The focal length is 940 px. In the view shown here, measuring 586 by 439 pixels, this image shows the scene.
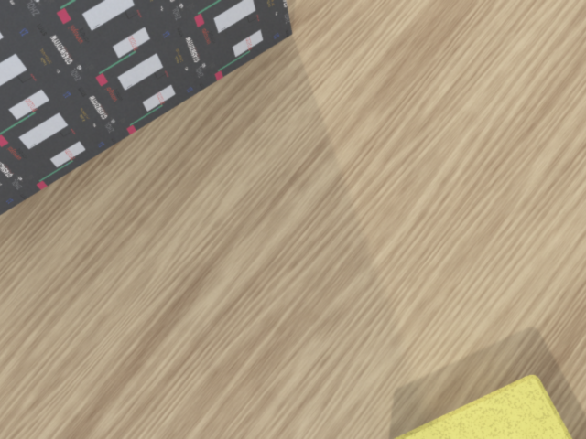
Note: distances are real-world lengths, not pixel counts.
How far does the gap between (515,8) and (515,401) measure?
218 millimetres

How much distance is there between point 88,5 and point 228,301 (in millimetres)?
154

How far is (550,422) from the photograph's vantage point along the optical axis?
38.9cm

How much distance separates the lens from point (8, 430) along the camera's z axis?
44.8 centimetres

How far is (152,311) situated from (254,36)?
150 millimetres

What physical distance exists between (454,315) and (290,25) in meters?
0.176

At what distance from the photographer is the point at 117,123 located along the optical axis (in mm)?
481

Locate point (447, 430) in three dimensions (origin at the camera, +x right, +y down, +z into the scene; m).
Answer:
(0.064, 0.088, 0.393)

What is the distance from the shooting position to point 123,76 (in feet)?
1.480

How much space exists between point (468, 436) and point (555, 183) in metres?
0.142

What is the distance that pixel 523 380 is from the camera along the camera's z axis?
1.303 ft

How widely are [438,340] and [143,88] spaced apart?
0.189 meters

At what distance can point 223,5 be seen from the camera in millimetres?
452

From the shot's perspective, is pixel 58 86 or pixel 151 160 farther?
pixel 151 160

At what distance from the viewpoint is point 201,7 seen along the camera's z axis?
0.443 m

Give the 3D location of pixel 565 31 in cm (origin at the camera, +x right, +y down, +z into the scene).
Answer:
(14.3, -9.8, 49.3)

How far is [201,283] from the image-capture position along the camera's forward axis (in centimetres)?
46.4

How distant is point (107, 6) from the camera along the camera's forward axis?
0.404 meters

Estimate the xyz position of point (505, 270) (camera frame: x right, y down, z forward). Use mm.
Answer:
(102, 24, 451)
